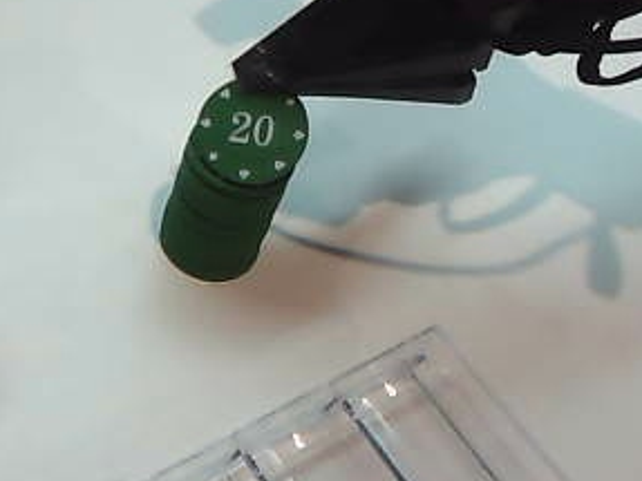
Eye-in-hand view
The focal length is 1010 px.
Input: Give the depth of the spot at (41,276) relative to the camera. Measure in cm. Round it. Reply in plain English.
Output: 35cm.
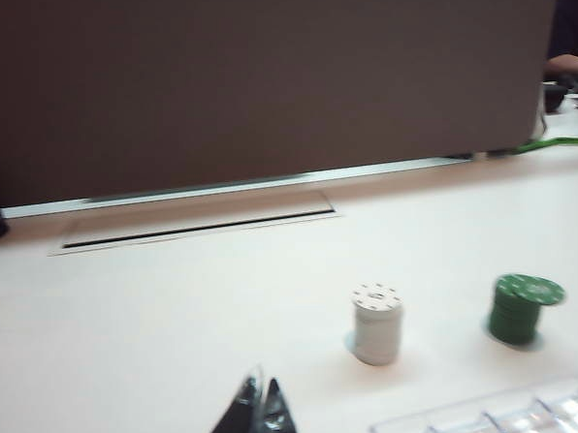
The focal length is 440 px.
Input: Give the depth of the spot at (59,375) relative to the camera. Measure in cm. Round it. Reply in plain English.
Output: 36cm.
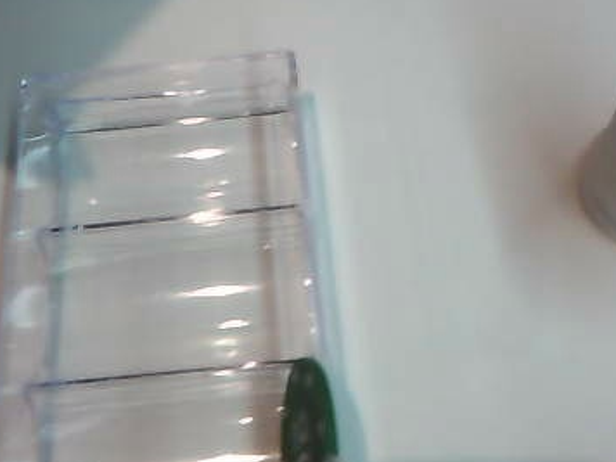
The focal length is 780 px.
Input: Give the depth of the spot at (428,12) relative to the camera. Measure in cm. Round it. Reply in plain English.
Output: 24cm.
